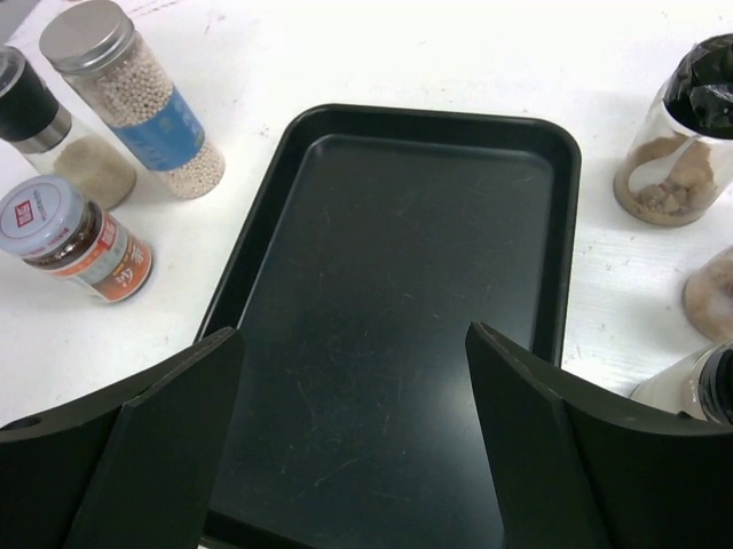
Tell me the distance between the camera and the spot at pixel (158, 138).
341 millimeters from the camera.

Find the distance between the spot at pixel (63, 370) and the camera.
352 millimeters, roughly.

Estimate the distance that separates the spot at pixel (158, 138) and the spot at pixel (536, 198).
~292 millimeters

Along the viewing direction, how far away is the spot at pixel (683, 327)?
Maybe 287 millimeters.

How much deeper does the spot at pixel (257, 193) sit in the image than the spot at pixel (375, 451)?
The spot at pixel (257, 193) is farther by 77 millimeters.

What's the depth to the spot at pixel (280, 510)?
It's about 281 millimeters away.

